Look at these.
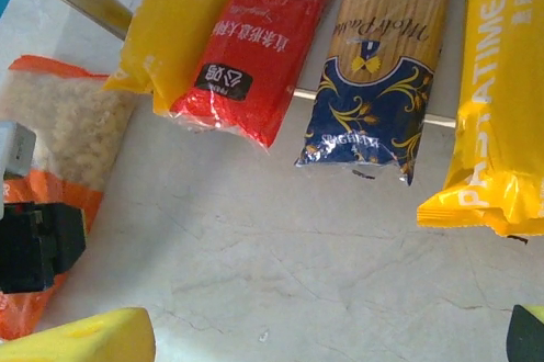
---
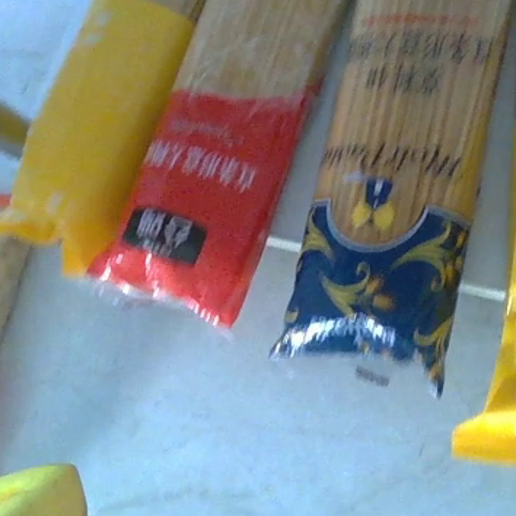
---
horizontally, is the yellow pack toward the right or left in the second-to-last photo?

right

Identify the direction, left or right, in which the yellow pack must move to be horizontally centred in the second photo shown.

right

